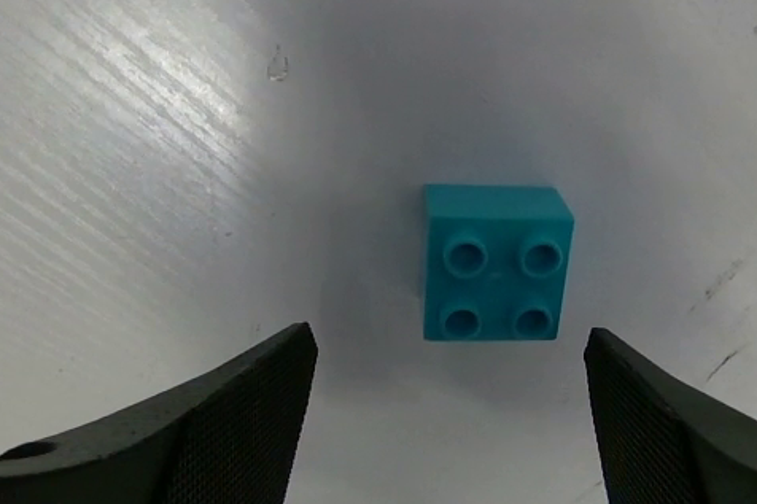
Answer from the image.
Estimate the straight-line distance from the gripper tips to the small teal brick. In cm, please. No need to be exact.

Around 3 centimeters, I'd say.

